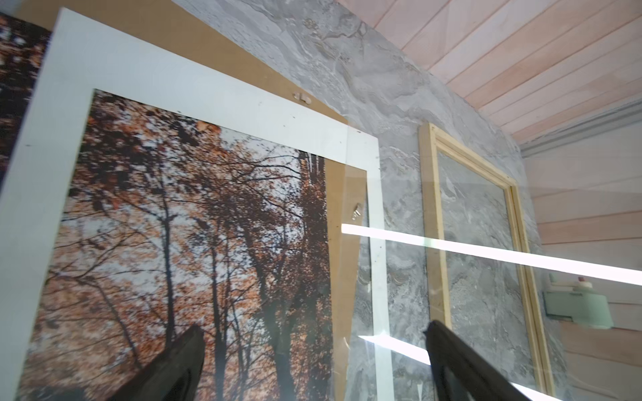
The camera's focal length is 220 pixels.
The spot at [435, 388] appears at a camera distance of 87 millimetres.
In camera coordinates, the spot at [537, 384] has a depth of 418 millimetres.
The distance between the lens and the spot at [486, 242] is 424 millimetres.
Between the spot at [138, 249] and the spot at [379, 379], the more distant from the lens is the spot at [379, 379].
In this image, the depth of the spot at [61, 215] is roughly 135 millimetres.
